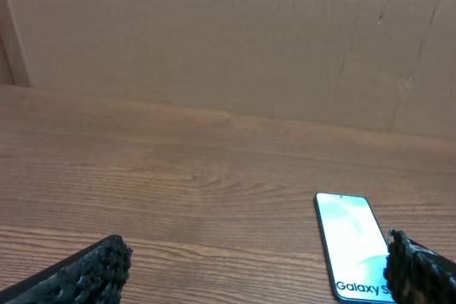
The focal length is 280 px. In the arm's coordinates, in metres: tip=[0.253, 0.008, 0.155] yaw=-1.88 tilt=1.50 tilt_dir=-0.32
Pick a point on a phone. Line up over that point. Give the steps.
Phone: at (353, 237)
Where the gripper would land: below the picture
Offset right in the picture ≈ 0.134 m
Offset up in the picture ≈ 0.166 m
Picture right, in the arm's axes = (cos(yaw), sin(yaw)) = (cos(-1.88), sin(-1.88)) = (-0.304, -0.953)
Picture up, in the arm's axes = (-sin(yaw), cos(yaw)) = (0.953, -0.304)
Move = offset right · picture right + offset up · picture up = 0.134 · (-0.304, -0.953) + 0.166 · (0.953, -0.304) = (0.117, -0.178) m
New position = tip + move = (0.253, 0.008) + (0.117, -0.178) = (0.370, -0.170) m
Length of the move = √(0.117² + (-0.178)²) = 0.213 m
Lined up to begin with (within 0.02 m)? 0.213 ≥ 0.02, so no
